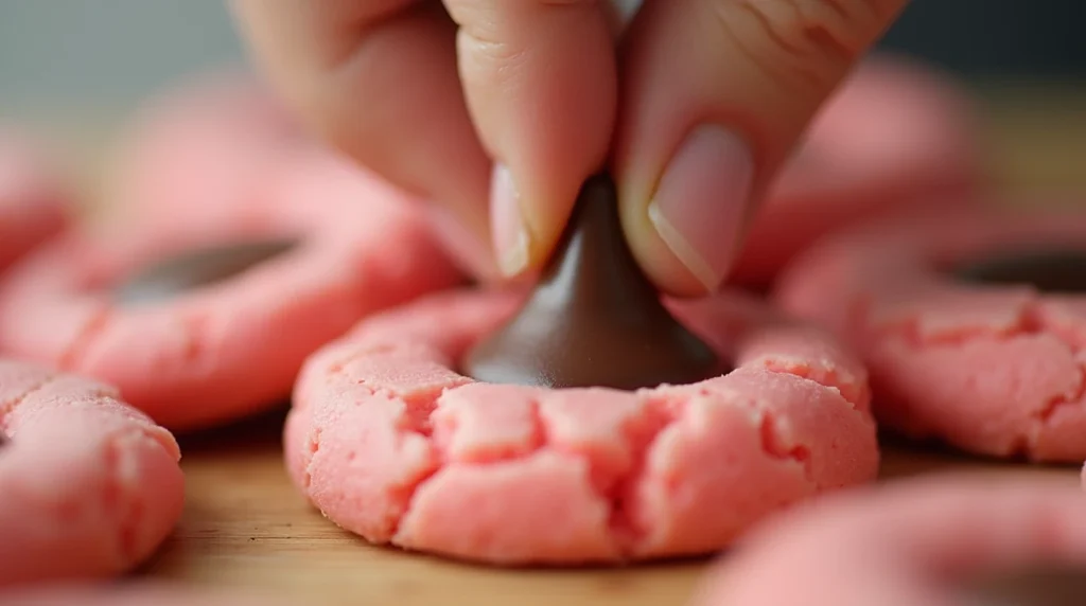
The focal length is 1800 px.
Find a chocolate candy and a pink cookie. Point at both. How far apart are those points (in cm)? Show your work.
Chocolate candy: at (593, 316), depth ≈ 15.8 cm
Pink cookie: at (572, 439), depth ≈ 13.9 cm
Offset in the image plane ≈ 1.0 cm
Depth offset = 15.8 − 13.9 = 1.9 cm
Distance = √(offset in the image plane² + depth offset²) = √(1.0² + 1.9²) = 2.1 cm
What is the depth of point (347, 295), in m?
0.184
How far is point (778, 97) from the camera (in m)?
0.159
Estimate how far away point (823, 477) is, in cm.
14.4
